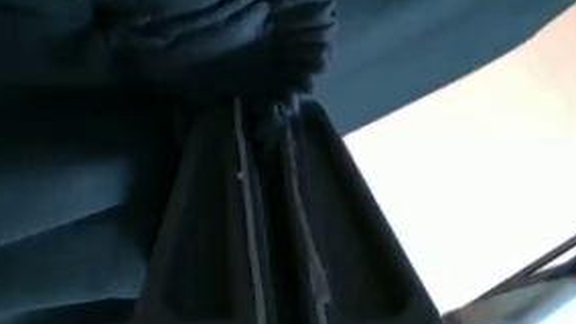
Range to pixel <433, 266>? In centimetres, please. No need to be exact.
143 centimetres.
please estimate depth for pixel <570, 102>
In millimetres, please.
1530 millimetres.
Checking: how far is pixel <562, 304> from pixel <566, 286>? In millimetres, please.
14 millimetres.
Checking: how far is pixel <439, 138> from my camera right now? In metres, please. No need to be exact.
1.44 metres.
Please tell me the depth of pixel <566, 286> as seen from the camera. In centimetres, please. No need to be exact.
42 centimetres.
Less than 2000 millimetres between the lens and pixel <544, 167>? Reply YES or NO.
YES.
